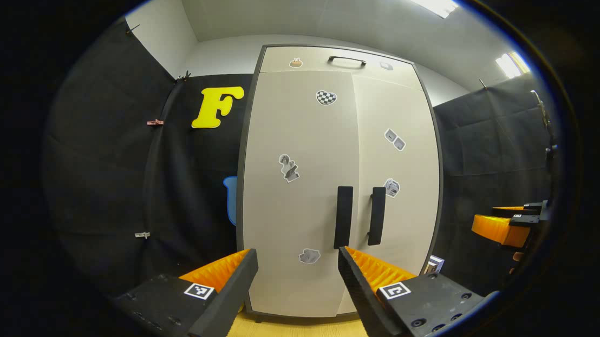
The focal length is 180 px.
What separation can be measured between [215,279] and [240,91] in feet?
3.570

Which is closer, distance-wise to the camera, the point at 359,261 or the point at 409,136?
the point at 359,261

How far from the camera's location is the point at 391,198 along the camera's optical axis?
357 mm

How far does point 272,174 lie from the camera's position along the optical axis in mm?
374

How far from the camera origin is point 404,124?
15.04 inches

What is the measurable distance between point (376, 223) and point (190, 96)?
120.0 cm

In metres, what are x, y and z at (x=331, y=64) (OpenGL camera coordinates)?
(0.095, 0.352, -0.421)

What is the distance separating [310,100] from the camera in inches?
15.75

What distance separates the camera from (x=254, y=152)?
15.07 inches

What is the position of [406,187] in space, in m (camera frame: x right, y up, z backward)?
(0.256, -0.053, -0.358)

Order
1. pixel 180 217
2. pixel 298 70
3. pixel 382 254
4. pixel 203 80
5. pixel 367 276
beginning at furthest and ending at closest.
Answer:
1. pixel 203 80
2. pixel 180 217
3. pixel 298 70
4. pixel 382 254
5. pixel 367 276

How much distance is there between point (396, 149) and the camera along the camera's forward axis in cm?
37.3

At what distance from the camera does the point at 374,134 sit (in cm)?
38.2

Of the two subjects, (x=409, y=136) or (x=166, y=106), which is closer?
(x=409, y=136)

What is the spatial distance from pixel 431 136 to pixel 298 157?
1.237ft

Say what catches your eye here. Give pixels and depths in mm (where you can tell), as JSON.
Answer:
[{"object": "light wooden tabletop", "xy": [299, 334]}, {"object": "tall cabinet", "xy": [342, 187]}, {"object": "dark horizontal handle", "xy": [347, 60], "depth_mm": 423}]

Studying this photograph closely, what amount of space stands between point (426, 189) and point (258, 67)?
0.608 metres

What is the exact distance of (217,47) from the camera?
39.65 inches
